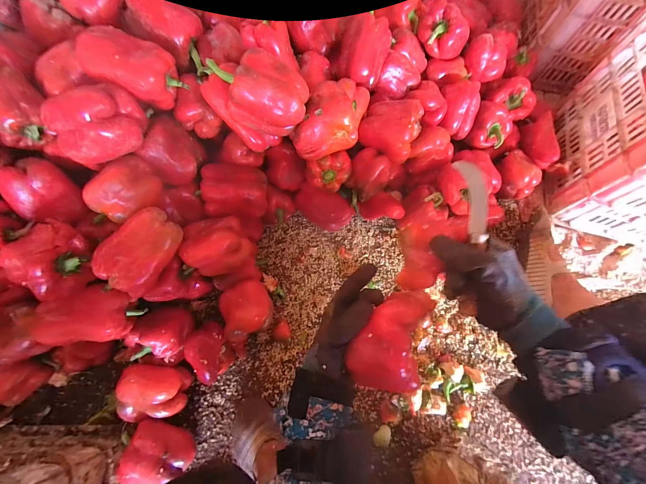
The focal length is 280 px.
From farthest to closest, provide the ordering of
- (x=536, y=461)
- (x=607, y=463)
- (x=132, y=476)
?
(x=536, y=461)
(x=132, y=476)
(x=607, y=463)

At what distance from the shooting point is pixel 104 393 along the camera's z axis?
538 millimetres

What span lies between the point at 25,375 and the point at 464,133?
96.2 cm

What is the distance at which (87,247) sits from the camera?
418 mm

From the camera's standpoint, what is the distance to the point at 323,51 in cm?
57.4

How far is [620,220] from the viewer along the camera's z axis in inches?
22.77

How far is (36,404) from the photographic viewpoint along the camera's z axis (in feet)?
1.821

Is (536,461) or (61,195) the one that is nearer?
(61,195)

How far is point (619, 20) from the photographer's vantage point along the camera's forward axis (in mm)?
607

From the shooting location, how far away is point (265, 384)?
53.0 cm

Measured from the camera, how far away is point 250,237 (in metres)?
0.570

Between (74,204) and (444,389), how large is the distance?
0.721 m

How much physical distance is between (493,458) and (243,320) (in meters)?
0.502

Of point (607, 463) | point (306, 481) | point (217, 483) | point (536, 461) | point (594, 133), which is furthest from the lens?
point (594, 133)

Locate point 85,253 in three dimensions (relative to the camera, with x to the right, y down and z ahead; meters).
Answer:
(-0.348, 0.016, 0.410)

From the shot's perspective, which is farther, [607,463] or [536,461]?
[536,461]

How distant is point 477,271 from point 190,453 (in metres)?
0.535

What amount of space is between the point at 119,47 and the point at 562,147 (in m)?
0.884

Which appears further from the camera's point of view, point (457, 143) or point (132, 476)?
point (457, 143)

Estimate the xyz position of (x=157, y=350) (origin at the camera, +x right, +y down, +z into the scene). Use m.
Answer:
(-0.281, 0.183, 0.474)

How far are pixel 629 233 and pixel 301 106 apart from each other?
2.444ft

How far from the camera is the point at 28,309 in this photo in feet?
1.485

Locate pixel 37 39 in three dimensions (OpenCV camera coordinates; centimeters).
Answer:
(-54.6, -38.7, 53.4)
